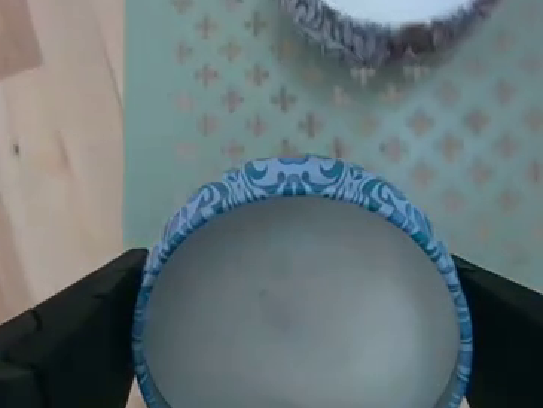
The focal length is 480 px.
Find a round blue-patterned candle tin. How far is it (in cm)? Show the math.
Pixel: (301, 310)
Edge pixels: (137, 305), (466, 305)
Size in pixels = 466 - 137 = 329 px
Actual size: about 5.7 cm
Distance = focal length * actual size / size in pixels = 480 * 5.7 / 329 = 8.3 cm
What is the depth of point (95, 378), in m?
0.077
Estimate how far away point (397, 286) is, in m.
0.087
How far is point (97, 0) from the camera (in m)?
0.319
